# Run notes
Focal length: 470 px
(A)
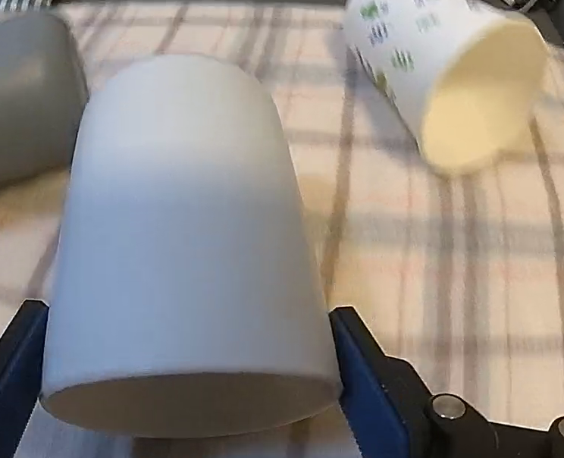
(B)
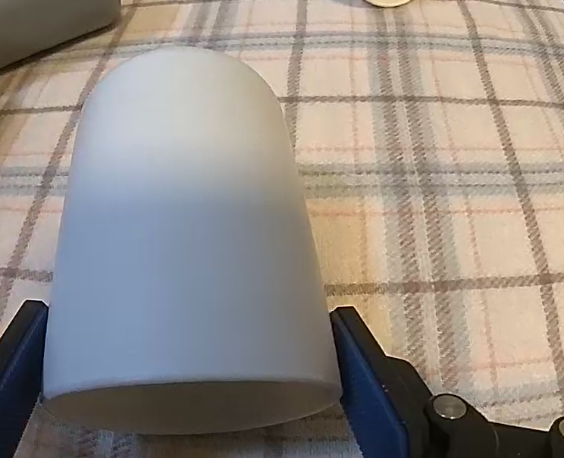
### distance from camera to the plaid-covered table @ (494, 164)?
18.6 cm

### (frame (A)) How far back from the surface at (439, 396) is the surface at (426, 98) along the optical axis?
7.8 cm

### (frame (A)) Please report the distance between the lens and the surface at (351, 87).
22.3 cm

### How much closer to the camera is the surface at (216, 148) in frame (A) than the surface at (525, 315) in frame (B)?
4.4 cm

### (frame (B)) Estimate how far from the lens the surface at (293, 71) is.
21.7 cm

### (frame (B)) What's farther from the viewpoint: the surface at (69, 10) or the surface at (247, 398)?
The surface at (69, 10)

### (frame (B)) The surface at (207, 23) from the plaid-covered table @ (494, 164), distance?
16.9 cm

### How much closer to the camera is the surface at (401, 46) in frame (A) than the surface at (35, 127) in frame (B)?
3.2 cm

